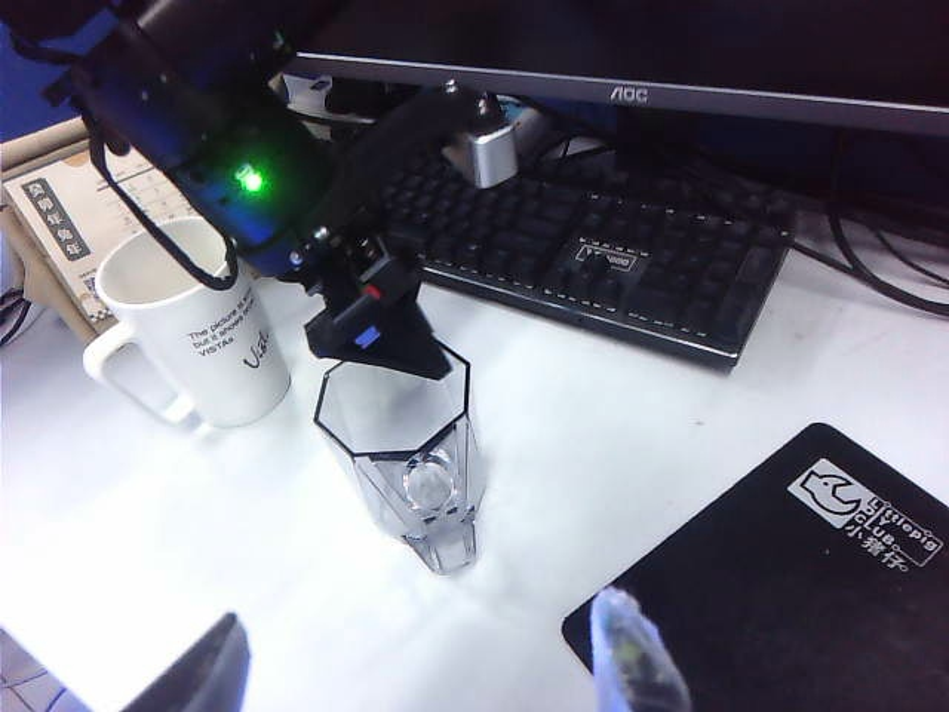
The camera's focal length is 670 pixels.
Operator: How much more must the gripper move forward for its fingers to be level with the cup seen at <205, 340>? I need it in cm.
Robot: 28.4
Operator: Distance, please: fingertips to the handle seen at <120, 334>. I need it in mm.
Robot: 366
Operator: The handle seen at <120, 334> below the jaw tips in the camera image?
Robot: no
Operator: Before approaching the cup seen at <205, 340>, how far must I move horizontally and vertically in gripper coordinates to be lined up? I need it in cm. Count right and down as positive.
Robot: (-16.3, 12.3)
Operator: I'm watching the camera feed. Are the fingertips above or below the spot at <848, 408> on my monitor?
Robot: below
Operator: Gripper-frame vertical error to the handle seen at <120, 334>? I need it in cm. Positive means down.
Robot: 11.6
